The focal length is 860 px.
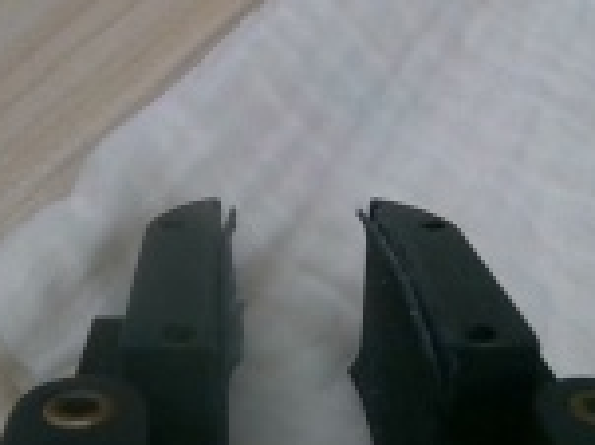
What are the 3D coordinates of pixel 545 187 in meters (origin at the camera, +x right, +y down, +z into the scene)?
(0.039, -0.006, 0.142)

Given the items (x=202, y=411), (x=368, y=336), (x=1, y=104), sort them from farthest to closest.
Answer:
(x=1, y=104)
(x=368, y=336)
(x=202, y=411)

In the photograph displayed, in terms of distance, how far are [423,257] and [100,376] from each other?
1.32 inches

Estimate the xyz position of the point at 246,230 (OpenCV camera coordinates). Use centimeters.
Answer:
(-0.7, 0.1, 10.7)

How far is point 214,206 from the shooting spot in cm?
9.7

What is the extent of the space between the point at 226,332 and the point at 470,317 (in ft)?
0.077

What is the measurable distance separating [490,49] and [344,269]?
6.7 cm

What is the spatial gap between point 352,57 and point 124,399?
89 millimetres

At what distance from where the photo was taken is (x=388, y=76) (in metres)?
0.146

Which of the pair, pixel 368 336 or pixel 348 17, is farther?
pixel 348 17

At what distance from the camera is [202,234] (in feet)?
0.300

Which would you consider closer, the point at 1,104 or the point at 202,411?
the point at 202,411

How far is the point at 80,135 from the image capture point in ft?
0.419

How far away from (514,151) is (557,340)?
0.110 ft

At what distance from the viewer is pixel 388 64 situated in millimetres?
146

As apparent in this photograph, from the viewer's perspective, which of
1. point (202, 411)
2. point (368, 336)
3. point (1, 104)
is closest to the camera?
point (202, 411)

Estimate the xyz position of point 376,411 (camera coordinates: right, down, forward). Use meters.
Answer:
(0.008, 0.020, 0.091)

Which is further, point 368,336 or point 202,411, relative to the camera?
point 368,336

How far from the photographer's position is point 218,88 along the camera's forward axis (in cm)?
12.8

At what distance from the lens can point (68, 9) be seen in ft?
0.457

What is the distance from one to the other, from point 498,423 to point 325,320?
0.031 metres

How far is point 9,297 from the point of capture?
0.105m

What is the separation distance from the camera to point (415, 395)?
79mm
